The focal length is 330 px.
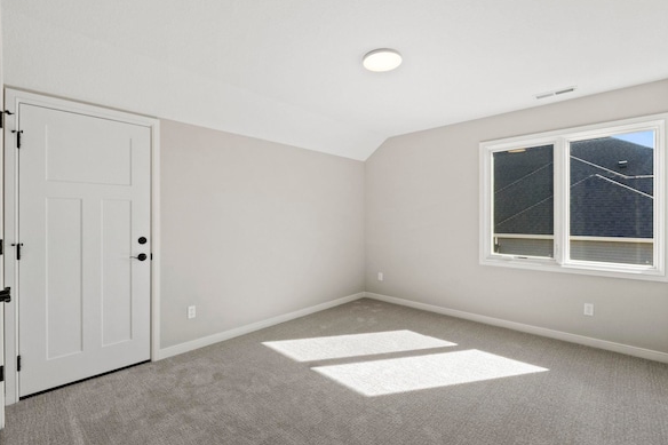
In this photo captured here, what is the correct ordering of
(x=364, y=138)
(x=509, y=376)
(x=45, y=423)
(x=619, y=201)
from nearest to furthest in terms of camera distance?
(x=45, y=423)
(x=509, y=376)
(x=619, y=201)
(x=364, y=138)

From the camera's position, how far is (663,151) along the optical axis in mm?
2939

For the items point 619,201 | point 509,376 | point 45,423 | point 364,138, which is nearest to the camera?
point 45,423

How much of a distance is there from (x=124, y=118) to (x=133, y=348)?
79.7 inches

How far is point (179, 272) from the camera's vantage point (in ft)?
10.8

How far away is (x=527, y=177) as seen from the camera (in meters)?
3.88

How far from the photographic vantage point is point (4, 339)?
2367 millimetres

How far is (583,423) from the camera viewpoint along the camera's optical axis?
2133 millimetres

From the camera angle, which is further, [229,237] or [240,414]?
[229,237]

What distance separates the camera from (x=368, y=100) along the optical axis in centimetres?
354

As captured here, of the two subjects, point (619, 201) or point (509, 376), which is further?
point (619, 201)

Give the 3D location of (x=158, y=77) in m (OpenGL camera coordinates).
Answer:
(-1.46, 1.21, -2.78)

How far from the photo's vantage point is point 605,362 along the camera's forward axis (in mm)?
2989

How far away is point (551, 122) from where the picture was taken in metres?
3.57

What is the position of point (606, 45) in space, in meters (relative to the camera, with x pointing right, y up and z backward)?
(1.98, 1.29, -2.36)

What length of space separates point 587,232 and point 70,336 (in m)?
4.87

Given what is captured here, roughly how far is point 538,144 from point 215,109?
3539 millimetres

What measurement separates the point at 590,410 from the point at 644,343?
1.38m

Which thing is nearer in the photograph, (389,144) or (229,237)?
(229,237)

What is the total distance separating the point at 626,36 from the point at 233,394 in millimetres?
3790

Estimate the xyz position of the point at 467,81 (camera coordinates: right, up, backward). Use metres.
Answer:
(1.23, 1.29, -3.02)

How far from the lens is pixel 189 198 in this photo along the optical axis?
3339 mm

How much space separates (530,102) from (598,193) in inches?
46.6
